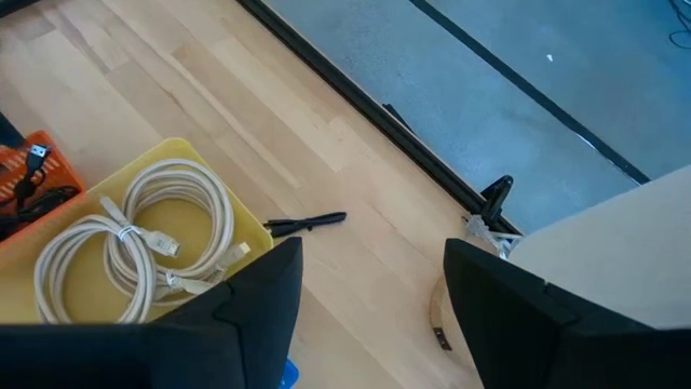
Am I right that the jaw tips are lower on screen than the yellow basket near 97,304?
No
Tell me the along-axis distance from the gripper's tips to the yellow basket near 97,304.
23.2 cm
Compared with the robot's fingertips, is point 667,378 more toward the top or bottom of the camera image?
Bottom
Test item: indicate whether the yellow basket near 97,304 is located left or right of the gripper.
Left
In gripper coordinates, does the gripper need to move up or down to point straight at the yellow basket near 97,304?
Down
